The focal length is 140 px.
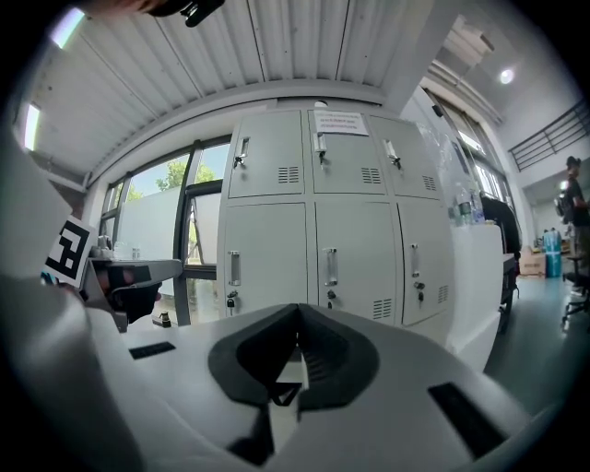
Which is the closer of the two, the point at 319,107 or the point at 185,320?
the point at 319,107

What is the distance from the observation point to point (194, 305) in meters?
1.189

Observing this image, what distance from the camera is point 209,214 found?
1.285 m

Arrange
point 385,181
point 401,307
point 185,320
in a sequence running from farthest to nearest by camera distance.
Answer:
point 185,320 → point 385,181 → point 401,307

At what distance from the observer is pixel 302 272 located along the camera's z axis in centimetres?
39.2

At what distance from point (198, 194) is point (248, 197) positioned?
4.003 feet

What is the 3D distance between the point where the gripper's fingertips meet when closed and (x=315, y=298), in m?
0.306

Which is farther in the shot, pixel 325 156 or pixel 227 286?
pixel 325 156

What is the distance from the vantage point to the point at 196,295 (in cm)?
122.9

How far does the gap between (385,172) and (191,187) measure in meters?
1.620

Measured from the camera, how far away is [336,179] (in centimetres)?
43.2

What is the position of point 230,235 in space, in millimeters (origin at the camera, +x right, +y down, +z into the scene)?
(-215, -3, 414)

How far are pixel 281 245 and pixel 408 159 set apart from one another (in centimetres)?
61.3

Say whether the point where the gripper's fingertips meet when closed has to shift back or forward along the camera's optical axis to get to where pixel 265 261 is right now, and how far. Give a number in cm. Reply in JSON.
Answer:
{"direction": "forward", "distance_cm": 29.3}

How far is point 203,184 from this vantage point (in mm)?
1181

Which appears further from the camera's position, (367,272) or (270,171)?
(270,171)

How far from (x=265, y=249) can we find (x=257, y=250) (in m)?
0.023

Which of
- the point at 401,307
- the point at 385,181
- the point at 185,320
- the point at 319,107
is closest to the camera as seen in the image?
the point at 401,307

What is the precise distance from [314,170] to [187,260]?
1.452m

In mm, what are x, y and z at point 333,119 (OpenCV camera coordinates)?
(147, -489, 471)

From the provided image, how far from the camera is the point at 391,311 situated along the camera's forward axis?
1.195 ft

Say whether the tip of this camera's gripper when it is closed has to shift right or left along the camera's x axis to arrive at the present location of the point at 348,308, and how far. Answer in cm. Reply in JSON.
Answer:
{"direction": "right", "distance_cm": 15.5}

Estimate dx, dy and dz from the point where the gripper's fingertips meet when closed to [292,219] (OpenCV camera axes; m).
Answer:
(-0.009, -0.103, 0.309)

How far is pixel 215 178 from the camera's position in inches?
50.97

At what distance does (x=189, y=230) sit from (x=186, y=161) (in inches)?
35.04

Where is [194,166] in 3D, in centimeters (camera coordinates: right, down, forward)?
(-116.6, -79.4, 126.6)

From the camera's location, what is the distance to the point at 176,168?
1.311 m
